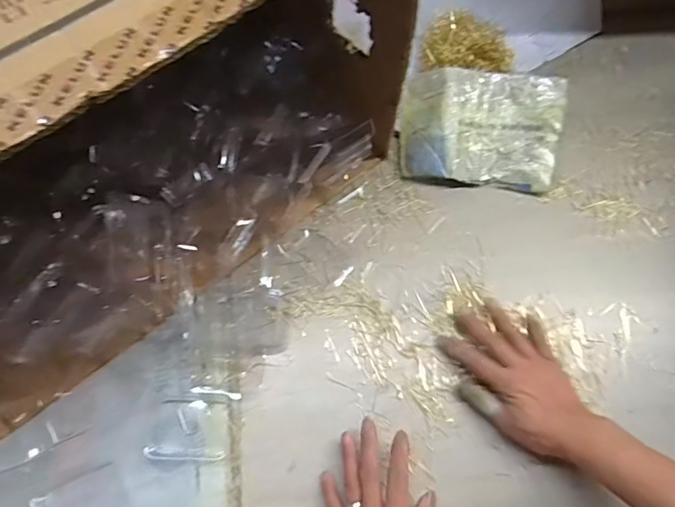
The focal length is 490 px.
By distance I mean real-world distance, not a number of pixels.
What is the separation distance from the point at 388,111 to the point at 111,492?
477mm

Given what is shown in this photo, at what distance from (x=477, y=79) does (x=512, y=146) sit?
3.67 inches

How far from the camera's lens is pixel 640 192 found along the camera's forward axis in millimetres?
624

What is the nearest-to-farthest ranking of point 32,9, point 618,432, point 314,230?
point 32,9 → point 618,432 → point 314,230

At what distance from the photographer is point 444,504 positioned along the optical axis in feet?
1.563

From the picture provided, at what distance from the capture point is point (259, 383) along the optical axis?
514mm

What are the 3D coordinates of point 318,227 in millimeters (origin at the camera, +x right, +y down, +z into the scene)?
(-24, -32, 596)

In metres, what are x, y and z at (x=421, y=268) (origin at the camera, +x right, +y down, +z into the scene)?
(0.098, 0.017, 0.572)

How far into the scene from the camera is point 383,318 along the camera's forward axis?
545mm

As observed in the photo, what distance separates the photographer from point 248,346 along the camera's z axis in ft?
1.738

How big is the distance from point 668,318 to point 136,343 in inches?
23.07

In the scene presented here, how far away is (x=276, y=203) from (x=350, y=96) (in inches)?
5.85

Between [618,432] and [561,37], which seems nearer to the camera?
[618,432]

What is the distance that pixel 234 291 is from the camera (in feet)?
1.806

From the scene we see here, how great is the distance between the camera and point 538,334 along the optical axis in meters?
0.535

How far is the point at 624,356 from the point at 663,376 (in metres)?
0.044

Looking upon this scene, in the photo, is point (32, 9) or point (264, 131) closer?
point (32, 9)

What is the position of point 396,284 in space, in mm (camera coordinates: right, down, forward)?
(68, 36, 562)

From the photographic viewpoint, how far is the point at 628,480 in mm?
409

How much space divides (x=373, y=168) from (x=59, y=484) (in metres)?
0.479

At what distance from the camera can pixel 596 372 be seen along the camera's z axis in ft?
1.725

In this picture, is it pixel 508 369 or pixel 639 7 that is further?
pixel 639 7

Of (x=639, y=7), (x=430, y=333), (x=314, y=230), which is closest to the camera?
(x=430, y=333)
